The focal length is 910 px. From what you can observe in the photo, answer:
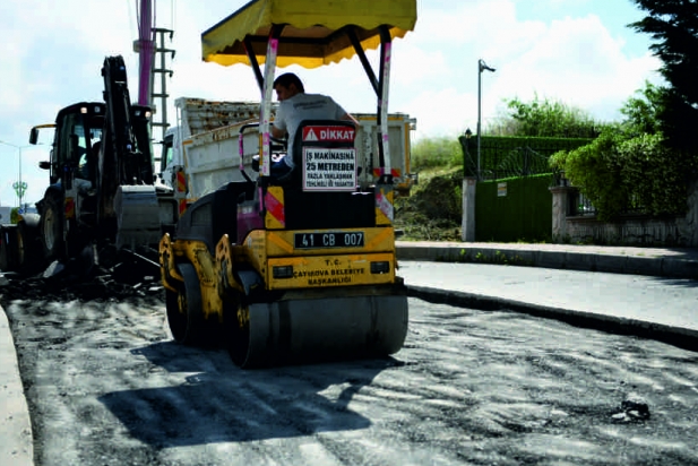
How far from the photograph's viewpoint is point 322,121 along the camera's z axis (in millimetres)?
6750

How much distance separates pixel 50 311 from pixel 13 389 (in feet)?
17.8

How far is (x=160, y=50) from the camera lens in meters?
40.2

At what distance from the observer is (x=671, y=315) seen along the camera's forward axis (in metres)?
8.88

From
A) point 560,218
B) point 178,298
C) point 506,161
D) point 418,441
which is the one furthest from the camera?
point 506,161

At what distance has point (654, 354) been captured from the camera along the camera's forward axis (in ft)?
22.9

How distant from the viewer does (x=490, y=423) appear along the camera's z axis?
491 cm

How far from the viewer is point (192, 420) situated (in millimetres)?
5138

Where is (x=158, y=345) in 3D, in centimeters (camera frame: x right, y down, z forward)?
(-168, 100, 808)

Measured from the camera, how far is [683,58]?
1699 centimetres

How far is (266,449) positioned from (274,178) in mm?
2749

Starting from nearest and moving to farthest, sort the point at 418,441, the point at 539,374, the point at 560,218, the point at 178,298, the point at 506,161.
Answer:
the point at 418,441, the point at 539,374, the point at 178,298, the point at 560,218, the point at 506,161

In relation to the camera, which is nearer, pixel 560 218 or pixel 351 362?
pixel 351 362

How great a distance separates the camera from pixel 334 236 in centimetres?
682

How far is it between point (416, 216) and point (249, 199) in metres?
24.2

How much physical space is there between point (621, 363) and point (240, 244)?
3.01 m

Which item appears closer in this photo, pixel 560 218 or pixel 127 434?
pixel 127 434

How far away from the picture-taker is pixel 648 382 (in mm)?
5933

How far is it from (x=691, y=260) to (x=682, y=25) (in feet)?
17.4

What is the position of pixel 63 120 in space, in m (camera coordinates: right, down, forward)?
(-4.70, -1.85, 15.19)

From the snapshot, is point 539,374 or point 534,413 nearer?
point 534,413

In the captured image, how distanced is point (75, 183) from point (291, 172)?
8.85m

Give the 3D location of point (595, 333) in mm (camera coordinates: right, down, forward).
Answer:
(2240, 909, 8232)
